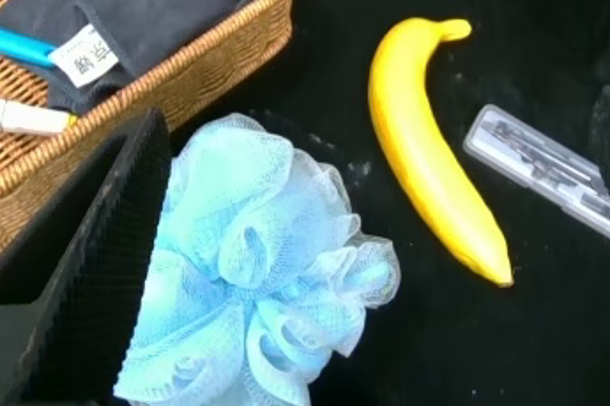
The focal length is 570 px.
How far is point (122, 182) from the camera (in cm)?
9.8
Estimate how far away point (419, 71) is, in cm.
36.8
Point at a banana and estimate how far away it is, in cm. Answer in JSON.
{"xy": [444, 198], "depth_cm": 33.1}
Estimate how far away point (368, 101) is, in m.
0.382
